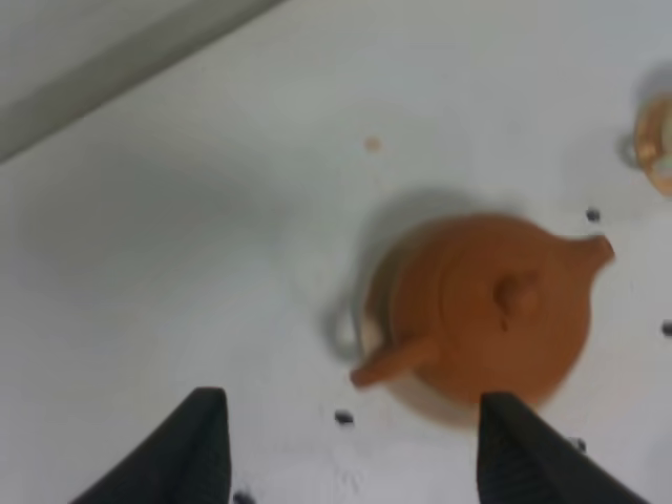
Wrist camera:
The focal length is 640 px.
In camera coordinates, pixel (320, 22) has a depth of 369 mm.
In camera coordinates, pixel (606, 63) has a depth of 381 mm.
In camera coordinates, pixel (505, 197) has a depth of 354 mm.
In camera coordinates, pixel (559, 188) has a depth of 357 mm.
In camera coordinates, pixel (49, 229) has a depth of 332 mm.
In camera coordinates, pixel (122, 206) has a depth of 337 mm.
